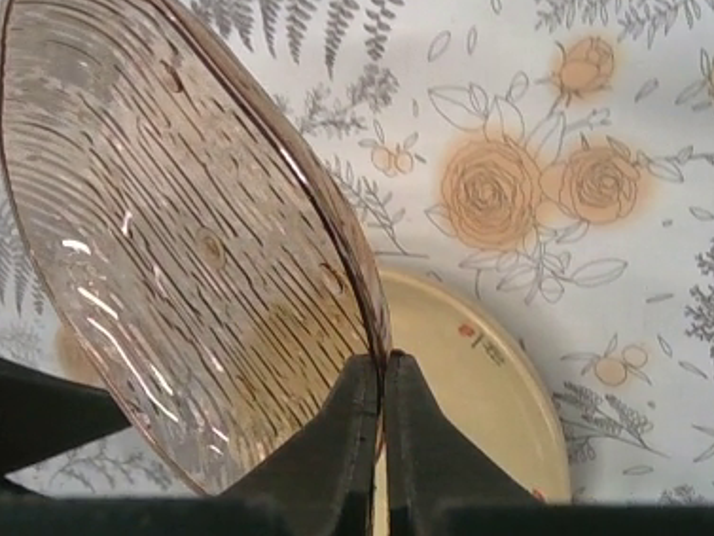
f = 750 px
| closer to camera (the spot at column 309, row 133 vs the spot at column 616, row 211) | the spot at column 616, row 211 |
| farther object (the spot at column 196, row 48 | the spot at column 633, row 103) | the spot at column 633, row 103 |
| depth at the spot at column 656, row 351 | 25.2 cm |
| the spot at column 480, row 368 depth estimate | 27.6 cm |
| the spot at column 572, row 415 z-depth | 27.5 cm |
